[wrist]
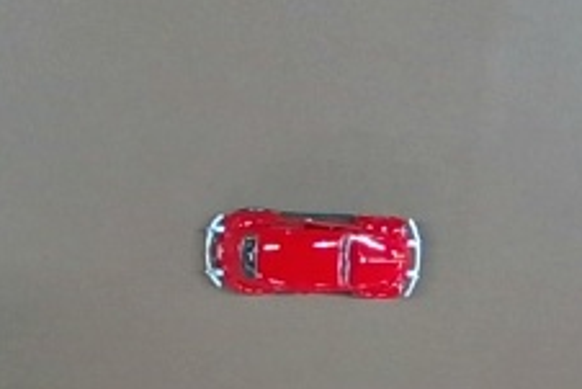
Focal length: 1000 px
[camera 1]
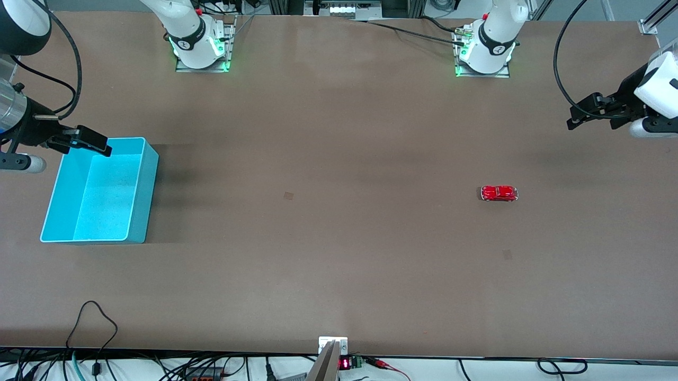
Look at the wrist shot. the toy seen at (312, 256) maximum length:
0.120 meters
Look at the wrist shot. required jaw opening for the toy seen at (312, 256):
0.044 meters
